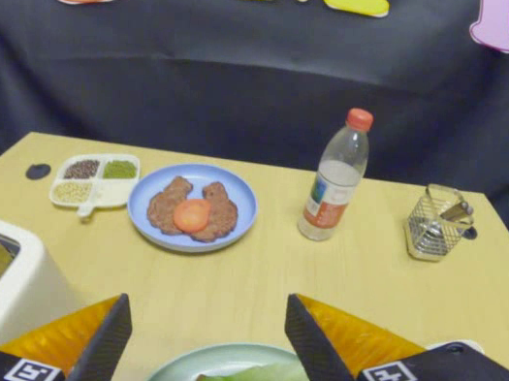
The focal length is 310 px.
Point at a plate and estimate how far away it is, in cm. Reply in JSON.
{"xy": [199, 173], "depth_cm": 56.9}
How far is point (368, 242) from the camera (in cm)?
45.6
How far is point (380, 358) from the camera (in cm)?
7.3
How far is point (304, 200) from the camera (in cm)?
54.9
